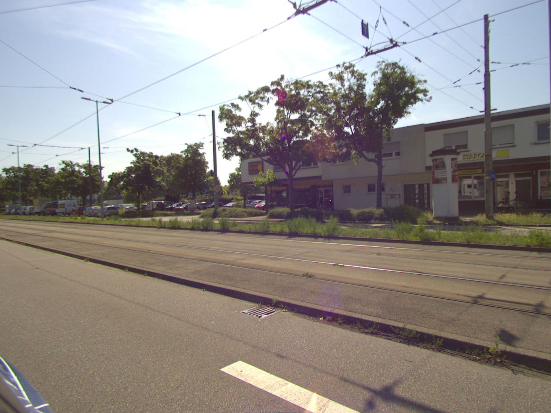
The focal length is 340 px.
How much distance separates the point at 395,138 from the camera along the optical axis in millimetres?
28472

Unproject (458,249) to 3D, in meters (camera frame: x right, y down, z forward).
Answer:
(5.03, 1.14, 9.26)

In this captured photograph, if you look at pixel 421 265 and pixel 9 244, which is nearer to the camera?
pixel 421 265

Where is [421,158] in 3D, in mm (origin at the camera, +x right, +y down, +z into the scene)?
(11660, -3761, 27064)

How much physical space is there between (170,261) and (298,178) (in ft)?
90.2

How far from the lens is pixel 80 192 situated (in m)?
59.0

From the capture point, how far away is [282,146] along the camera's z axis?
95.0 ft

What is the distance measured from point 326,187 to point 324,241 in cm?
2454

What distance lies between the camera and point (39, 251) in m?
13.3

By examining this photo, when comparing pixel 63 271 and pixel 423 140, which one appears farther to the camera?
pixel 423 140

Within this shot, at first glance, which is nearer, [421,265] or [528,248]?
[421,265]

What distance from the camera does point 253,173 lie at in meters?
40.3

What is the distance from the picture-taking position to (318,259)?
28.2 ft

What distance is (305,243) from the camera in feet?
39.5

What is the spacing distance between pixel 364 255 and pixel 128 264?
6.14 m

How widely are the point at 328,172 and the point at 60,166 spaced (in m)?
51.1

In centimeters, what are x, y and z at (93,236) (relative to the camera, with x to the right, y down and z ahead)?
(-938, 153, 1808)

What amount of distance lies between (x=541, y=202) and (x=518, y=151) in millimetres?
4123

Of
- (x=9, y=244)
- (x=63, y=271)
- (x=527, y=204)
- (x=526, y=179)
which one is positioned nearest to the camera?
(x=63, y=271)

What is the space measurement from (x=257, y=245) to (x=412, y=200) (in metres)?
22.3

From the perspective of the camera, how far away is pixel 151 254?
419 inches

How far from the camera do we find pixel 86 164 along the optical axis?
6224cm

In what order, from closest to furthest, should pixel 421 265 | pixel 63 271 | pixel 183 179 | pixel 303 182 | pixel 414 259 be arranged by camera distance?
pixel 421 265 < pixel 414 259 < pixel 63 271 < pixel 303 182 < pixel 183 179
